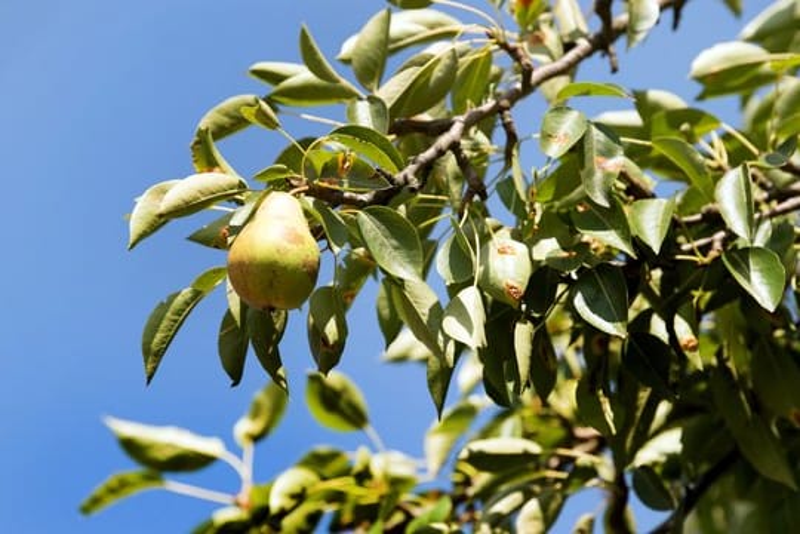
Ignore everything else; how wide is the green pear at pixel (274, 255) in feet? 0.2
